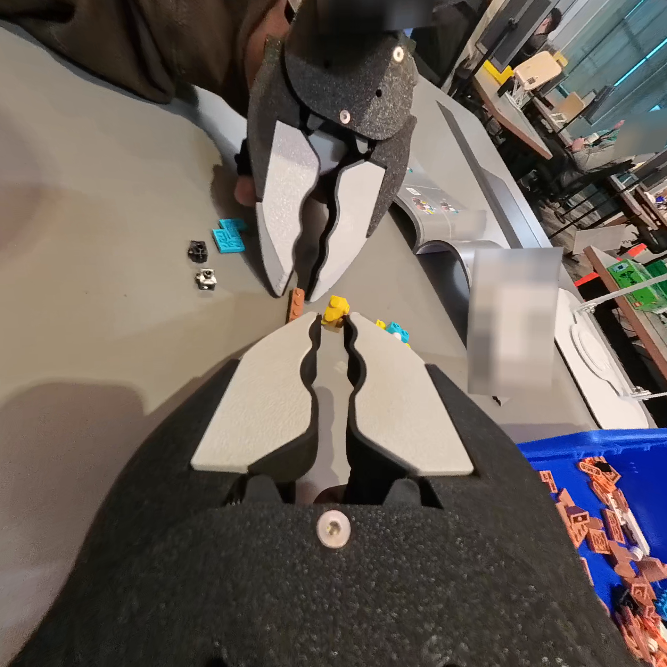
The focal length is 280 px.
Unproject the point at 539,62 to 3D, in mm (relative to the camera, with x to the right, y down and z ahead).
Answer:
(1609, -2120, 2188)

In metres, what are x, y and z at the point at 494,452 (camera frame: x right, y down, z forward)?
(0.039, 0.029, 0.068)

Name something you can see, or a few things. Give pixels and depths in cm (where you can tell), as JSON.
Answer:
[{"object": "small yellow brick", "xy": [336, 308], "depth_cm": 13.9}, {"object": "blue bin", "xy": [563, 458]}]

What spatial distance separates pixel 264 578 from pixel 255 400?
4.3 cm

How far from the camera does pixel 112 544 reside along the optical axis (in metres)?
0.050

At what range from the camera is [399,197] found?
294 millimetres

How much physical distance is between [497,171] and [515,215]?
15.4 centimetres

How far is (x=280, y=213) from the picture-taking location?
15.9 cm

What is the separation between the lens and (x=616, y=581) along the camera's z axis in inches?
8.86

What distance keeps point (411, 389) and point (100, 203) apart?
19.2cm

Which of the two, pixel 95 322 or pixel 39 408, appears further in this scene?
pixel 95 322

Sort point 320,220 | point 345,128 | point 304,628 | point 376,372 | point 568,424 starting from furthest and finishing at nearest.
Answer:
point 568,424
point 320,220
point 345,128
point 376,372
point 304,628

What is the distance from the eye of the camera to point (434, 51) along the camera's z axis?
5.617 ft

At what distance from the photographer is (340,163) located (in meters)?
0.175

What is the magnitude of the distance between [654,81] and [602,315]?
5.685m

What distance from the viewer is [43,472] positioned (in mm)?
103

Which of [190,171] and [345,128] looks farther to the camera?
[190,171]

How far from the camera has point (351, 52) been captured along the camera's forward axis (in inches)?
5.54
